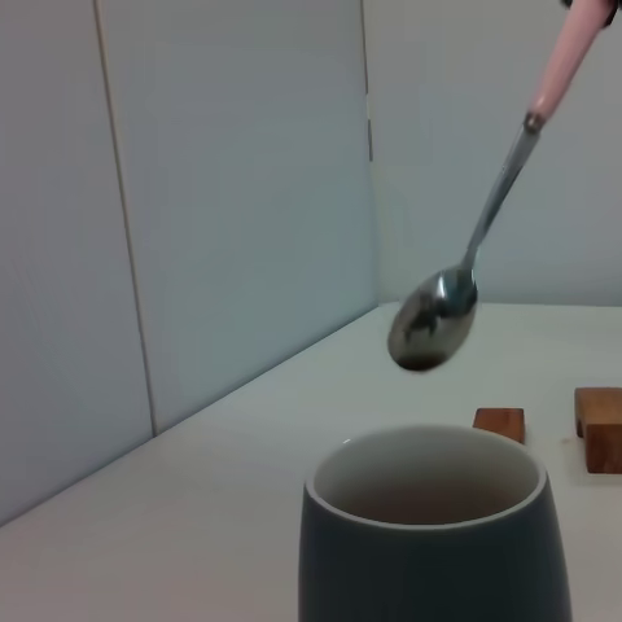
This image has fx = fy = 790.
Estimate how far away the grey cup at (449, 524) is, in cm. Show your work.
Real size ≈ 8.0 cm
Opposite edges: (302, 524), (557, 524)
Size in the image = 557 - 302 = 255 px
Depth = focal length × real size / size in the image = 790 × 8.0 / 255 = 24.8 cm
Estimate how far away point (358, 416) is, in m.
0.561
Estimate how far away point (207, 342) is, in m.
0.614
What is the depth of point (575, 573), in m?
0.351
